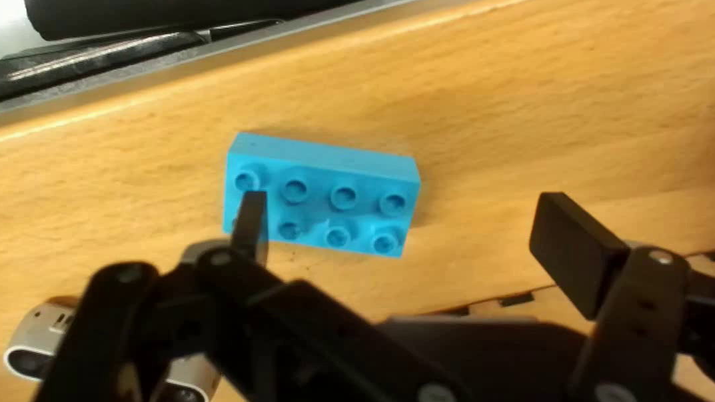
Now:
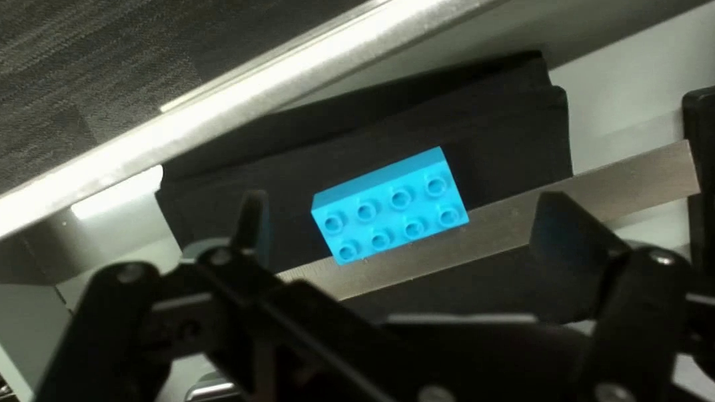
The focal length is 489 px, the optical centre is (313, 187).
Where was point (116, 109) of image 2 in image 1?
out of view
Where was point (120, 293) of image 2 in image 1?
on the gripper
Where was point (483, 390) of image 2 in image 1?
on the gripper
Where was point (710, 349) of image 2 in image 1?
on the gripper
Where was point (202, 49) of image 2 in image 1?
out of view
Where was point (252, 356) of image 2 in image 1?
on the gripper
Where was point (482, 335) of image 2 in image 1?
on the gripper
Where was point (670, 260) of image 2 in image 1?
on the gripper
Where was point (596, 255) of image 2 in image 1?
on the gripper
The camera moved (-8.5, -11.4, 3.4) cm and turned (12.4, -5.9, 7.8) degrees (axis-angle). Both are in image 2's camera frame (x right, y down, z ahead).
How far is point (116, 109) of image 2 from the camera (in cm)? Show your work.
In image 1: out of view, so can't triangulate
Depth ≈ 117.1 cm
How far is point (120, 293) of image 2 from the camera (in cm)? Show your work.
In image 1: it moves with the camera, so can't triangulate
Depth ≈ 10.0 cm
